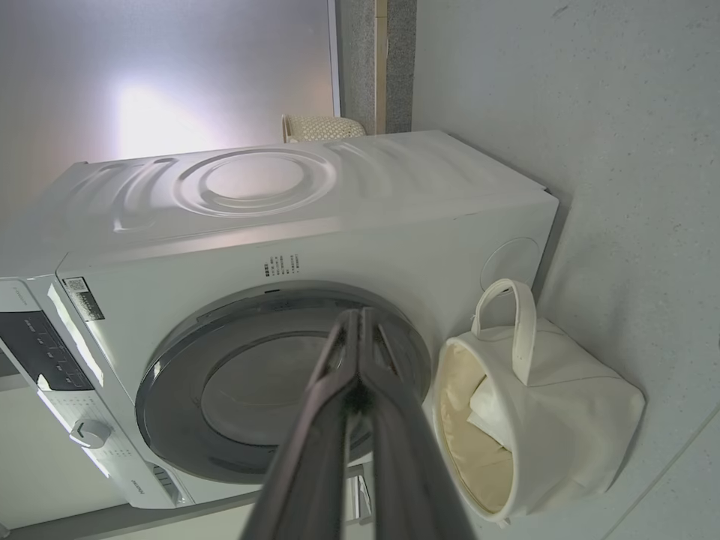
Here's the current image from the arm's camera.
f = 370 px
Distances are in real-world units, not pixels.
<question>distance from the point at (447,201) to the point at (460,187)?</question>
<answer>Around 5.9 cm.</answer>
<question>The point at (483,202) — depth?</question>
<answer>Around 56.8 cm.</answer>
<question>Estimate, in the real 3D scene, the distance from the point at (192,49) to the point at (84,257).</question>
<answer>Around 97.8 cm.</answer>
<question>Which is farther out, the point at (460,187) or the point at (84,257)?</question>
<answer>The point at (460,187).</answer>
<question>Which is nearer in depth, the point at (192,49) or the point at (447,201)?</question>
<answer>The point at (447,201).</answer>
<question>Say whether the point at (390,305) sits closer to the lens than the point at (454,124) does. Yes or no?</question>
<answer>Yes.</answer>
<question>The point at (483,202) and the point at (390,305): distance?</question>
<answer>Around 21.5 cm.</answer>
